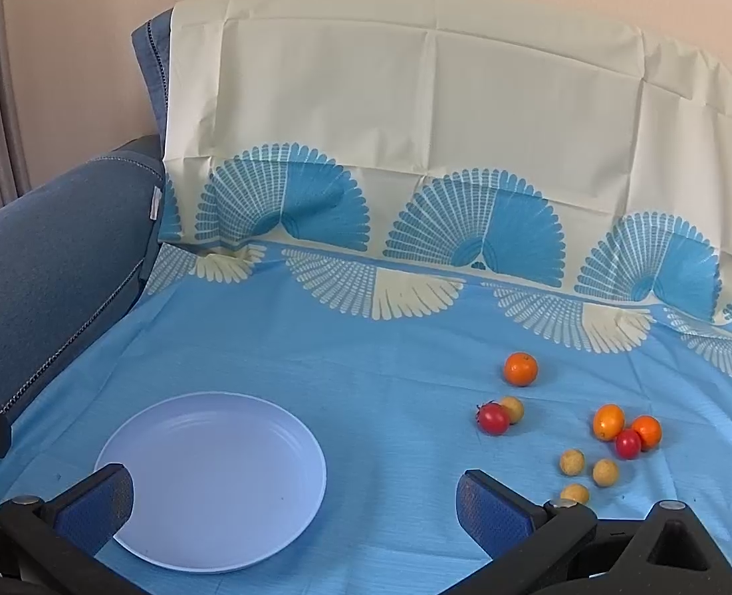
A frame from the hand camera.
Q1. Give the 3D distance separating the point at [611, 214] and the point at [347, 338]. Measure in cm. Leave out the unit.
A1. 44.1

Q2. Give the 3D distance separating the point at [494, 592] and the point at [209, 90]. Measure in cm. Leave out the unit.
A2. 72.4

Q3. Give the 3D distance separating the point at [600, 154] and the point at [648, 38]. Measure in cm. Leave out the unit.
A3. 21.6

